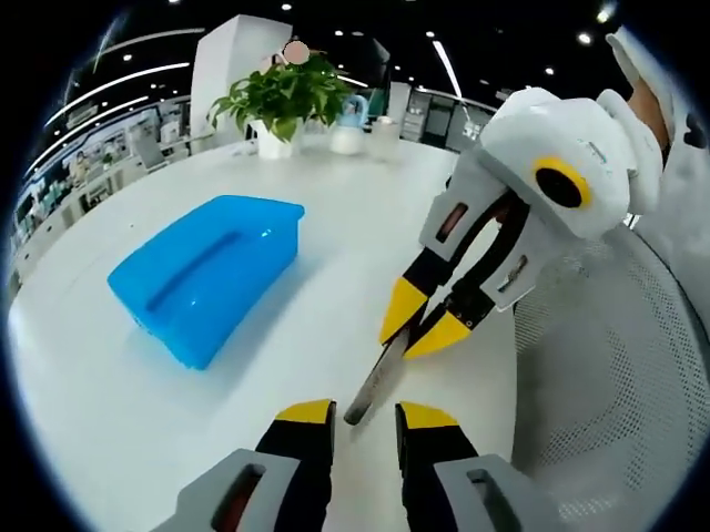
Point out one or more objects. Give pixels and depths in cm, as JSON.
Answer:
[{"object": "container", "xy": [205, 277], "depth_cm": 19.3}]

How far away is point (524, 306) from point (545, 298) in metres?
0.029

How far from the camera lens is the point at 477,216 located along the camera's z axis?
0.380 feet

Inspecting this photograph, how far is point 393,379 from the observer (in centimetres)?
15.3

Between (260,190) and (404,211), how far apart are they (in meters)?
0.264

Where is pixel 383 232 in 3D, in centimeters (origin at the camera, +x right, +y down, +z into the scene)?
(2.1, -7.2, 30.2)

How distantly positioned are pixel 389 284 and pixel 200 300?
0.166 metres

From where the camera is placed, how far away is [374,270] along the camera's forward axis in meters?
0.239

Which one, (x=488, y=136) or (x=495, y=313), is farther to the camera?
(x=495, y=313)

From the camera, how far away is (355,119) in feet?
1.907

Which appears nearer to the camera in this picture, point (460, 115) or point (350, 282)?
point (350, 282)

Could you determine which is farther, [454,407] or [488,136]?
[454,407]

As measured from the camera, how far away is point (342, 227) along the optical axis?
0.967ft

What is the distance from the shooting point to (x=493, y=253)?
12.3 cm

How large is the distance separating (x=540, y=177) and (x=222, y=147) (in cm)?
114.7

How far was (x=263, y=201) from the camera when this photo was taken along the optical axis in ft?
0.712

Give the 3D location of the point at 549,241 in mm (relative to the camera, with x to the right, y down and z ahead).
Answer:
(106, -27, 105)

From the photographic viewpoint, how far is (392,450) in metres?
0.116
